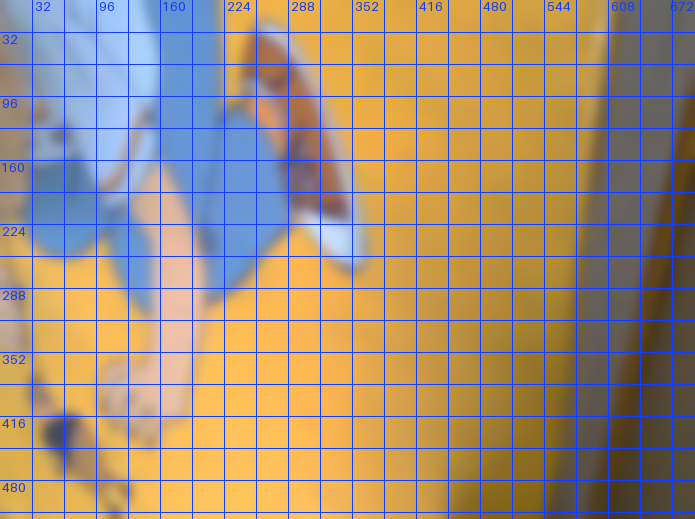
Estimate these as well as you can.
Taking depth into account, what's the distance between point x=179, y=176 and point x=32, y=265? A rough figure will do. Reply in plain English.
That's roughly 2 inches.

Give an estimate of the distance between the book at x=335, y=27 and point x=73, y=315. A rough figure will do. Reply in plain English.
Approximately 3 inches.

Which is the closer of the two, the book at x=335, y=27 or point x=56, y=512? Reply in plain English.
The closer one is the book at x=335, y=27.

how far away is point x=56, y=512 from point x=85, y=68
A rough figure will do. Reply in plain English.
About 3 inches apart.

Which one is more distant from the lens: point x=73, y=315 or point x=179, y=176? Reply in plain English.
Point x=73, y=315 is further.

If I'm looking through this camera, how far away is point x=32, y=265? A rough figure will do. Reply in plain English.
It's roughly 6 inches from the lens.

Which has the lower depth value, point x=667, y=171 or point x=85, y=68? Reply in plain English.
The nearer one is point x=667, y=171.

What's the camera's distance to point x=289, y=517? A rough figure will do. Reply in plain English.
It's about 4 inches away.

